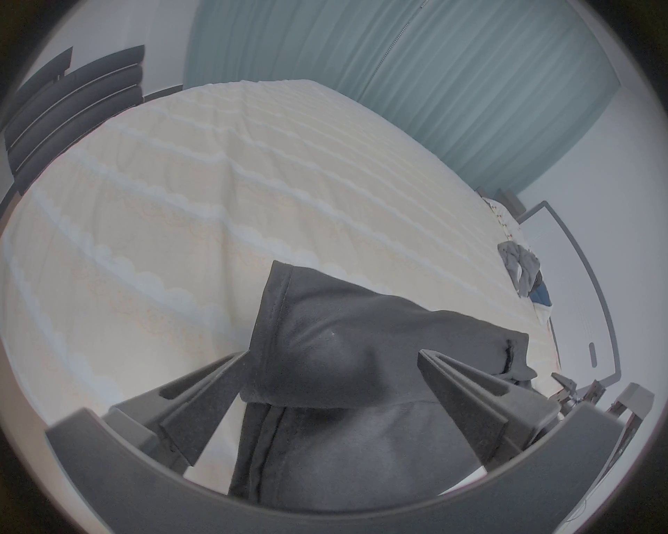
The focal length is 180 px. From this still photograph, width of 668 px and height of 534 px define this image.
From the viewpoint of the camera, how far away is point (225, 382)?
63mm

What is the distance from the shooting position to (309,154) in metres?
0.253

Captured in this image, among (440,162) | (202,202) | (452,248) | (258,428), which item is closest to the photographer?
(258,428)

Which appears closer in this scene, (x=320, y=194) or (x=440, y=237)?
(x=320, y=194)

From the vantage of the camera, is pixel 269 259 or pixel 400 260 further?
pixel 400 260

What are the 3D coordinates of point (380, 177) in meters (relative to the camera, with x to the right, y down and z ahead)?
(0.092, -0.175, 0.322)

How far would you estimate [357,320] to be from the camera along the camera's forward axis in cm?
13.8

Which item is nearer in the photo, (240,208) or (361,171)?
(240,208)

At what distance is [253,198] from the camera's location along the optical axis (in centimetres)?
16.4

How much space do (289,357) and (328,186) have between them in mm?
206

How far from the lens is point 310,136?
292mm

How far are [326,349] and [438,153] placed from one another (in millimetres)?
1685

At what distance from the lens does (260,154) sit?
202mm

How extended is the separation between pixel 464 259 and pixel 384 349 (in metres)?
0.313

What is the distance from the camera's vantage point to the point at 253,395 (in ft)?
0.293

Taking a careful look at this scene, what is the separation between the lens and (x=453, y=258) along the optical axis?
0.985ft

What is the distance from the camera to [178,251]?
0.109 m

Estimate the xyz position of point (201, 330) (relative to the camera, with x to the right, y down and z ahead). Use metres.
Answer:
(-0.082, 0.039, 0.095)

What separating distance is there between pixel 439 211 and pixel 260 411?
48.5 centimetres

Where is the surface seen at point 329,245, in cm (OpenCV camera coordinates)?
(-0.3, -2.2, 17.8)

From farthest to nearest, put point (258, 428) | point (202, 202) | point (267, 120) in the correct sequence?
point (267, 120) > point (202, 202) > point (258, 428)

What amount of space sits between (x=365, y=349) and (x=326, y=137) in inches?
15.15

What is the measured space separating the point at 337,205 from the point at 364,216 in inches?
1.61
